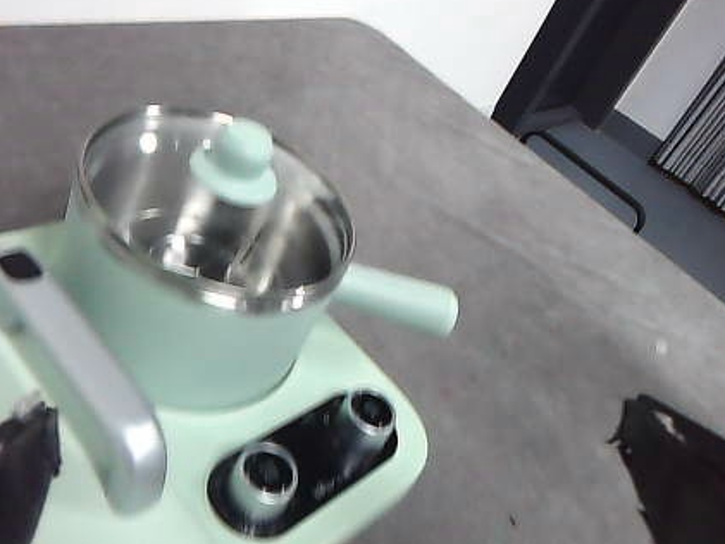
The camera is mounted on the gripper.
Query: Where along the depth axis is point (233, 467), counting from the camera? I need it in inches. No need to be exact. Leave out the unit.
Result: 16
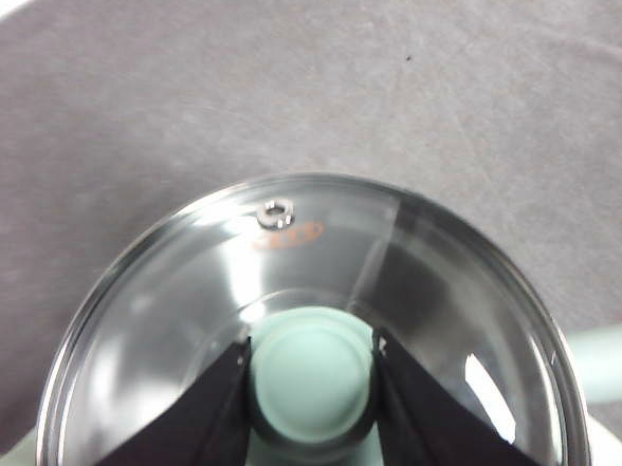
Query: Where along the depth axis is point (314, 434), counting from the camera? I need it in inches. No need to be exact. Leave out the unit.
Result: 4
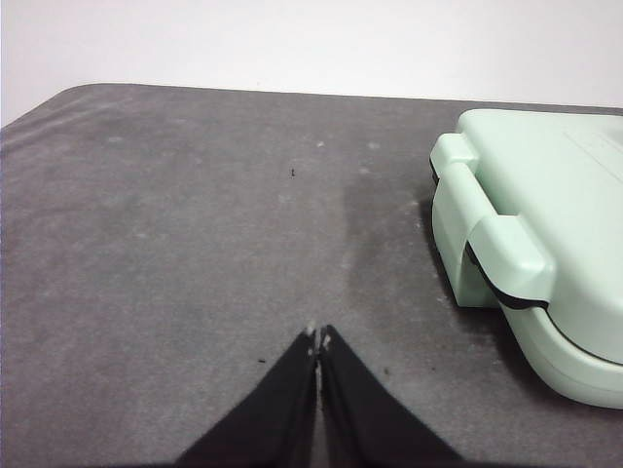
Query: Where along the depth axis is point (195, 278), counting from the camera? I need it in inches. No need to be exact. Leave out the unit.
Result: 12
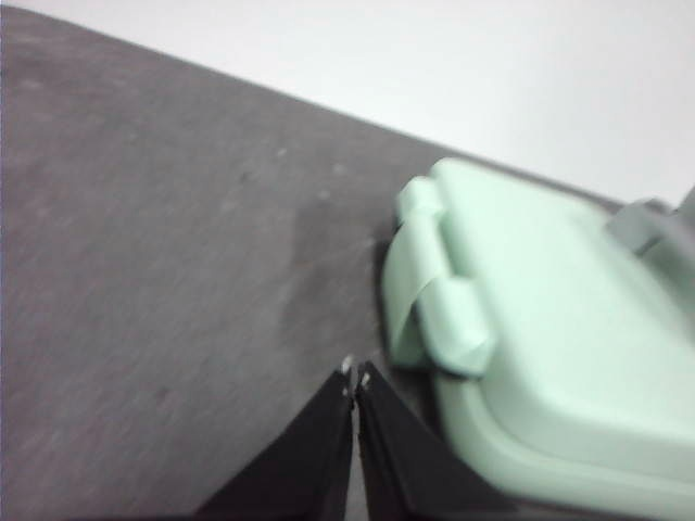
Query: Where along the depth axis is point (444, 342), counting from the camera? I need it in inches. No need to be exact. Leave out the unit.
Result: 9
